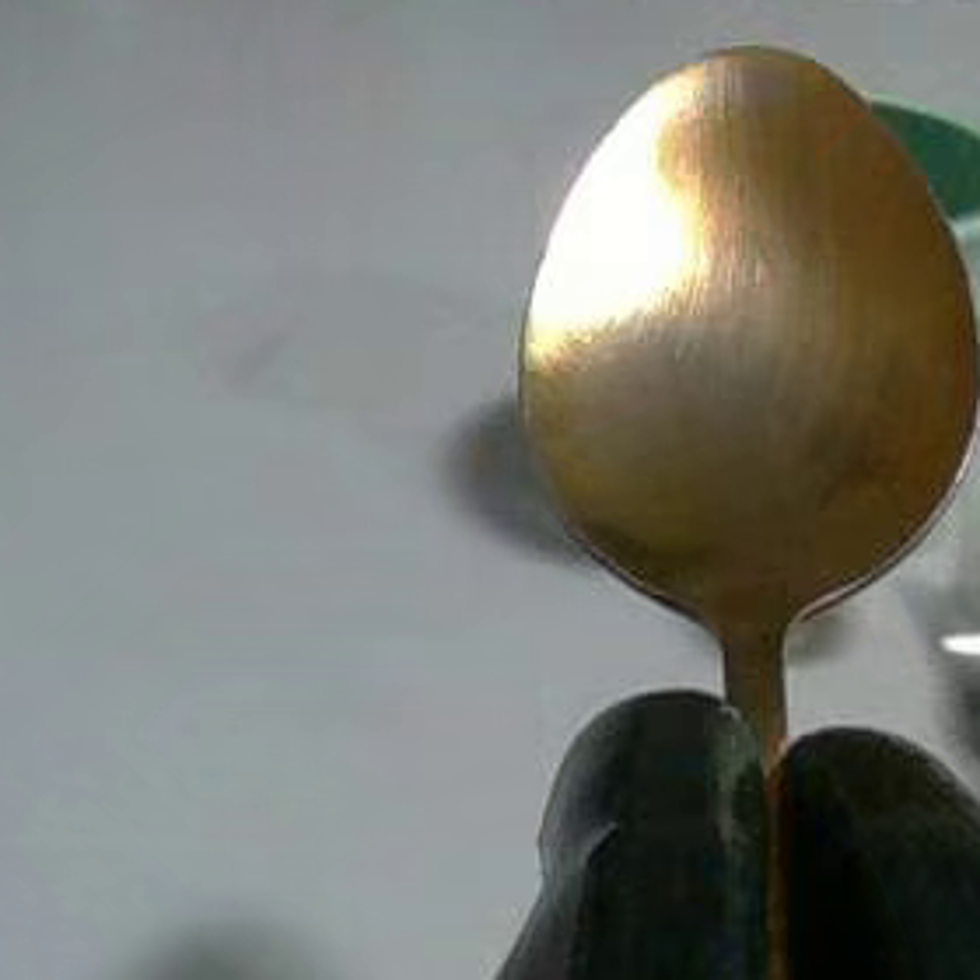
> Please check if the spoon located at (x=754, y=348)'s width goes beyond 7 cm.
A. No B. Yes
A
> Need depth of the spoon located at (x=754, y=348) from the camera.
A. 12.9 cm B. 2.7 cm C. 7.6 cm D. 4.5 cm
A
